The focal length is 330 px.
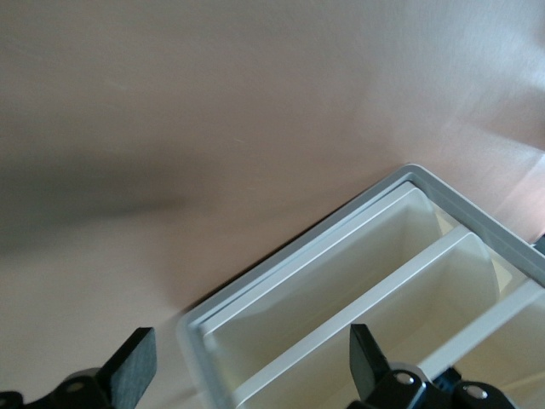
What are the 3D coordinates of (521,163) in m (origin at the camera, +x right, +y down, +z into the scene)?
(0.389, -0.071, 0.516)

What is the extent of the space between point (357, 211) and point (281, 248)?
0.267ft

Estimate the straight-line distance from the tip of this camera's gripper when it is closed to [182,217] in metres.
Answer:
0.103

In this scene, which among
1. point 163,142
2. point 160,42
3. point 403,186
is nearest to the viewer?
point 160,42

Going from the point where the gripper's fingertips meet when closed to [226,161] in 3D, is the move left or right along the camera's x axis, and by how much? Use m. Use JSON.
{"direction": "left", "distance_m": 0.022}

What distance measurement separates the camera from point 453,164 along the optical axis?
0.391 metres

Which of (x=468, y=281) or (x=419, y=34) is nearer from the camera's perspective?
(x=419, y=34)

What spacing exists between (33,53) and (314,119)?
159mm

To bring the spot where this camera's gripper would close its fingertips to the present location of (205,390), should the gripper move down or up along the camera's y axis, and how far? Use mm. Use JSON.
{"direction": "down", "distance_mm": 88}

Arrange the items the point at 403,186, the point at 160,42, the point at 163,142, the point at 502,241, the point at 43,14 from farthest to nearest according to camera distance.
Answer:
the point at 403,186 → the point at 502,241 → the point at 163,142 → the point at 160,42 → the point at 43,14

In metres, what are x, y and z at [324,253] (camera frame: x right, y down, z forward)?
(0.047, 0.043, 0.311)

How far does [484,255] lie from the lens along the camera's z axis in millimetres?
295

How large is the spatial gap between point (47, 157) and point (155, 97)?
6.0 centimetres

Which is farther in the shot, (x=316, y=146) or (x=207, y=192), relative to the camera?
(x=316, y=146)

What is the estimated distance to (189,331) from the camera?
11.74 inches

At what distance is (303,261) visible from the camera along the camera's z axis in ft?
1.012

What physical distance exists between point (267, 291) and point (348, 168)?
0.133 metres

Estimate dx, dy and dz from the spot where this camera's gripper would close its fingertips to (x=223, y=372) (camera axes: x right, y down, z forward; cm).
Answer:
(-3.5, 8.1, 12.1)

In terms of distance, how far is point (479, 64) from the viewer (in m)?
0.281

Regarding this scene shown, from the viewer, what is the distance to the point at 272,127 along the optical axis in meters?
0.217

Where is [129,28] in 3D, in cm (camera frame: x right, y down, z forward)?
(-6.3, -7.7, 14.0)

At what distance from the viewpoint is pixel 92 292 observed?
237 mm

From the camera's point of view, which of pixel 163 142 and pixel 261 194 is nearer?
pixel 163 142

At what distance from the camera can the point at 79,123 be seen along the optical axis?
15.6 centimetres

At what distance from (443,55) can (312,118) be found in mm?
119

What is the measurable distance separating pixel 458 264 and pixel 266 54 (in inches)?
11.12

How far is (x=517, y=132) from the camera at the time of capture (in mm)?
421
